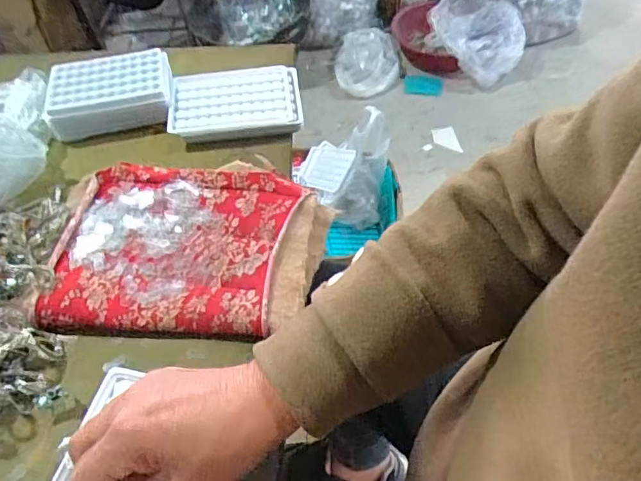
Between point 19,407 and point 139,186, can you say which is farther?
point 139,186

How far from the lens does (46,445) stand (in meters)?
0.343

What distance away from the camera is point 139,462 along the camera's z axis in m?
0.261

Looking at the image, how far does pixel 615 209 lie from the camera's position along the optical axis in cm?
18.4

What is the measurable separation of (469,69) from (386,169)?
799 mm

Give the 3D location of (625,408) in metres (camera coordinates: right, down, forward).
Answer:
(0.107, 0.059, 0.177)

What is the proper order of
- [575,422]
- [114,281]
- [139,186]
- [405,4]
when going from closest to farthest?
[575,422] → [114,281] → [139,186] → [405,4]

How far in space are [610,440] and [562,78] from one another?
1.746m

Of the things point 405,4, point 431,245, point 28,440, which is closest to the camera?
point 431,245

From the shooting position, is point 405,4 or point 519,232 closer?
point 519,232

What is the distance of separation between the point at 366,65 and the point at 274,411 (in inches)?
62.14

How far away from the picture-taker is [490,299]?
0.967ft

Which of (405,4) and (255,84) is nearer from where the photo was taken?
(255,84)

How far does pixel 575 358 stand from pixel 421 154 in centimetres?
139.3

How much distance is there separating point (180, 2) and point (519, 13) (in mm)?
1176

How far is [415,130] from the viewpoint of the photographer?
1.603 meters

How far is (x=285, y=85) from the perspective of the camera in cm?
55.0

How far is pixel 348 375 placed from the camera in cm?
28.1

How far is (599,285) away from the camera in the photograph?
0.613 feet

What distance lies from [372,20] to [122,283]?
1648mm

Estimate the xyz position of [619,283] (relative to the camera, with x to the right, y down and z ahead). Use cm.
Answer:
(10.7, 1.6, 18.1)

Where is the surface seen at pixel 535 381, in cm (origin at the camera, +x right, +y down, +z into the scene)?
(11.1, 7.3, 26.1)

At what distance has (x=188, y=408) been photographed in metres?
0.272
